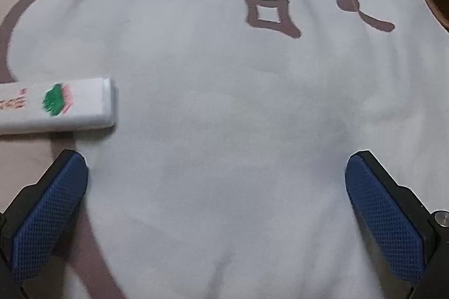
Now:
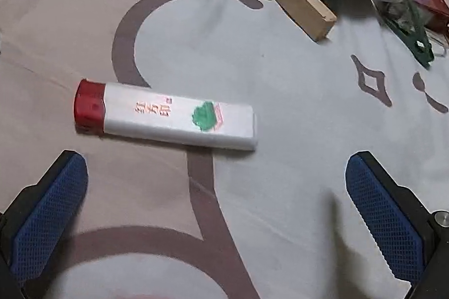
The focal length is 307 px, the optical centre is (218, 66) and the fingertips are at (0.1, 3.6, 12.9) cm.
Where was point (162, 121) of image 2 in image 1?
[18, 113]
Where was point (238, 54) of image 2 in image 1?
[101, 25]
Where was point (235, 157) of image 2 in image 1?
[98, 137]
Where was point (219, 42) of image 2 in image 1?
[84, 19]
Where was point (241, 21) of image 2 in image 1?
out of view
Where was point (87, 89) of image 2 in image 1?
out of view
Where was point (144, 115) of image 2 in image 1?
[3, 111]
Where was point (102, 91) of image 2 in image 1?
out of view
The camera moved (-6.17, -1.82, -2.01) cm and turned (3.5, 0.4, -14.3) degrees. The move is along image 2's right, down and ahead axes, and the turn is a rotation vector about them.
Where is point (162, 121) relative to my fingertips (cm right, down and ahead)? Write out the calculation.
Same point in image 1: (18, 113)
Lens distortion: too large to triangulate
Depth by eye ≈ 12.2 cm
Right of the camera = (x − centre x) × depth / focal length = (162 − 218) × 12.2 / 307 = -2.2 cm
Down from the camera = (y − centre y) × depth / focal length = (121 − 66) × 12.2 / 307 = 2.2 cm
Offset = (right, down, depth) − fingertips = (-2.2, 2.2, 12.2) − (0.1, 3.6, 12.9) = (-2.3, -1.4, -0.7) cm
Between the fingers? maybe
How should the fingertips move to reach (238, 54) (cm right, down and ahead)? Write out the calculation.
Same point in image 1: (101, 25)
Lens distortion: small
With the camera's turn undone = (101, 25) rotated by (-3.5, -0.4, 14.3) degrees = (111, 16)
Shift in x = 111 − 238 = -127 px
Pixels from centre = 111 − 218 = -107 px
Depth = (focal length × move right − pixels from centre × move ahead) / shift = (307 × (-6.17) − (-107) × (-2.01)) / (-127) = (-1894.19 − 215.07) / (-127) = -2109.26 / (-127) = 16.6 cm
Right of the camera = (x − centre x) × depth / focal length = (238 − 218) × 16.6 / 307 = 1.1 cm
Down from the camera = (y − centre y) × depth / focal length = (54 − 66) × 16.6 / 307 = -0.6 cm
Offset = (right, down, depth) − fingertips = (1.1, -0.6, 16.6) − (0.1, 3.6, 12.9) = (1.0, -4.2, 3.7) cm
Between the fingers? no
